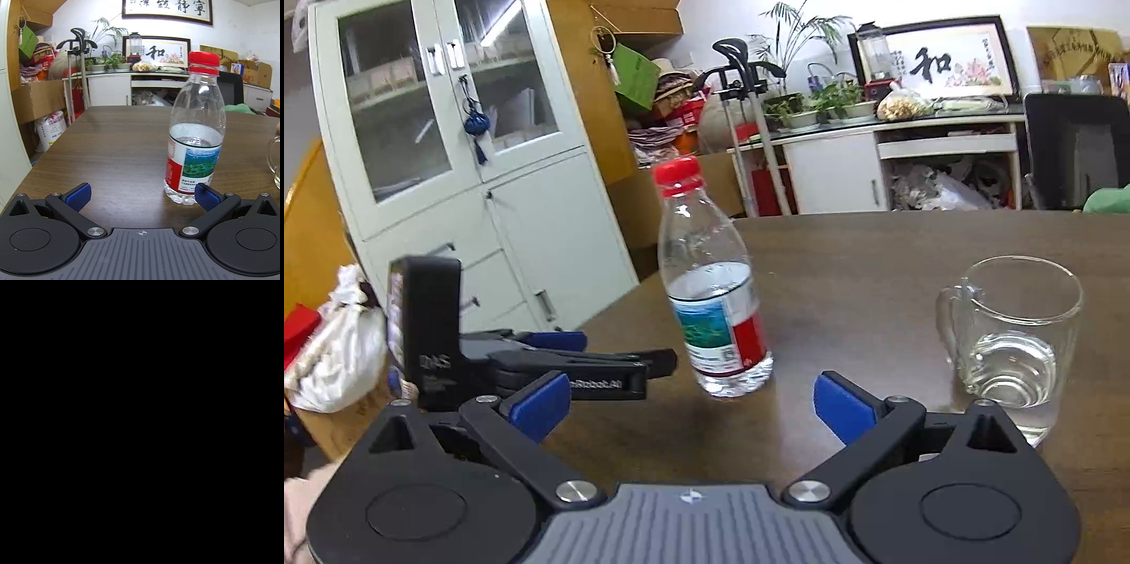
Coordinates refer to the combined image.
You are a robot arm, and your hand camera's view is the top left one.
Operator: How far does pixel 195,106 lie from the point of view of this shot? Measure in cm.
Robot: Depth: 13.2 centimeters.
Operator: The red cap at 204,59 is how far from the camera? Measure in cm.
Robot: 11.7 centimeters.
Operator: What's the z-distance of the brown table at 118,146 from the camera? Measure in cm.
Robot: Estimated at 30.5 centimeters.
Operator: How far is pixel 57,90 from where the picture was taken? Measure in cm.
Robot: It's 133.3 centimeters away.
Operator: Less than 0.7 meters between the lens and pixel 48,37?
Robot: no
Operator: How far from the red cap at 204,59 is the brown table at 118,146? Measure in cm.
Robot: Just about 22.6 centimeters.
